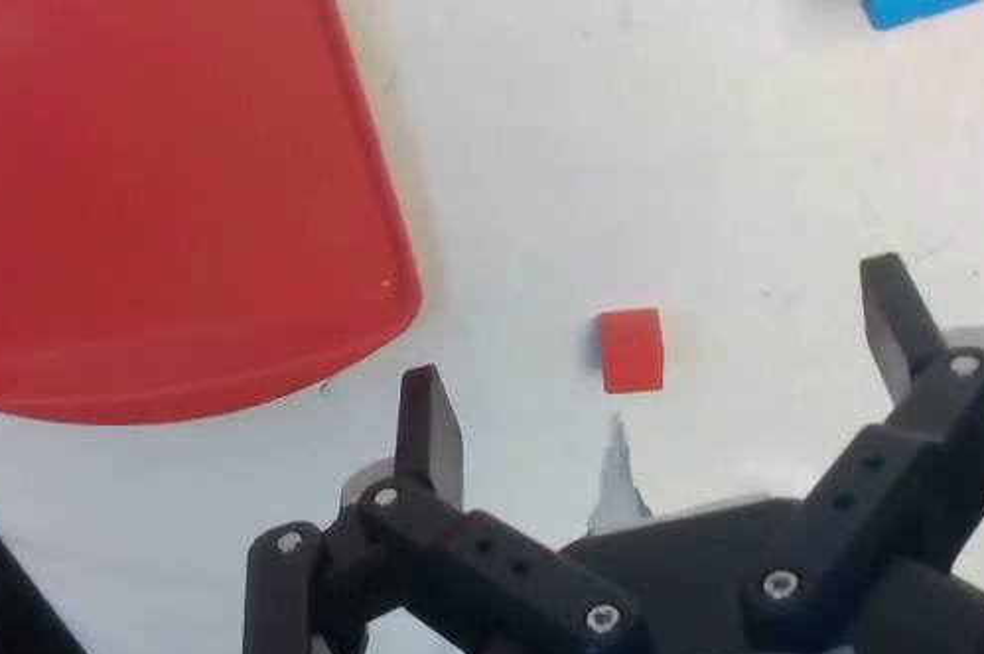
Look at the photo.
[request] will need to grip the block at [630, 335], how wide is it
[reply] 2.9 cm wide.
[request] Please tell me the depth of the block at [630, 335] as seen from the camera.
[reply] Approximately 57.7 cm.
